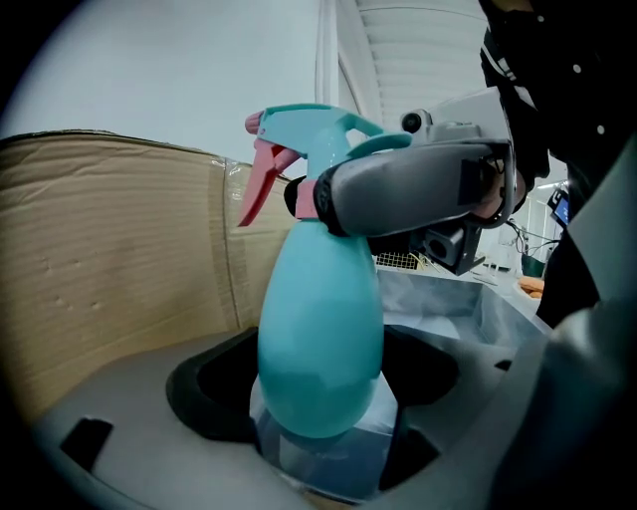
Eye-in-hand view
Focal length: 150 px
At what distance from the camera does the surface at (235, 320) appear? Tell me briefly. The camera is separated from the surface at (235, 320) by 6.5 inches.
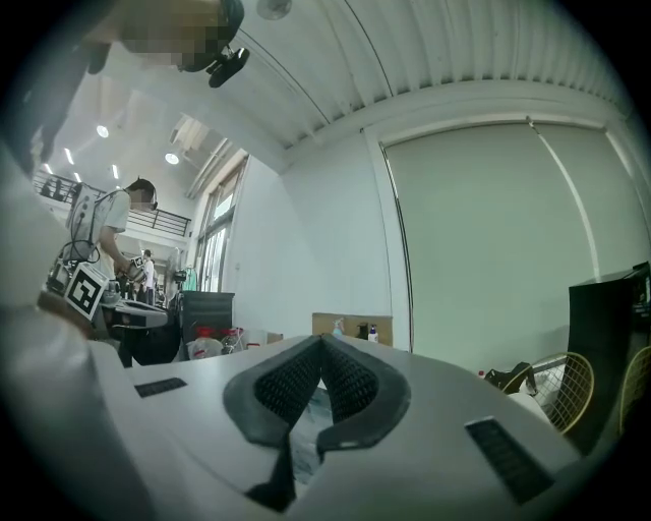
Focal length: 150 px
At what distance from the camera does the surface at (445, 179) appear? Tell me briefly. The camera is separated from the surface at (445, 179) by 37.9 inches.
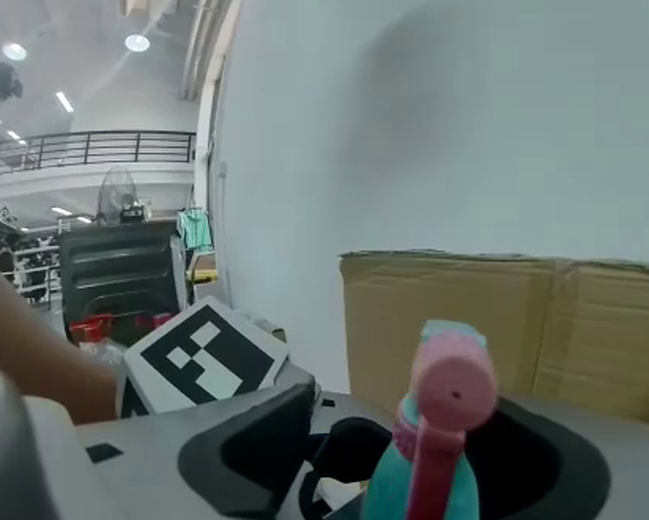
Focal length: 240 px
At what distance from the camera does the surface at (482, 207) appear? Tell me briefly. The camera is separated from the surface at (482, 207) by 7.6 inches.
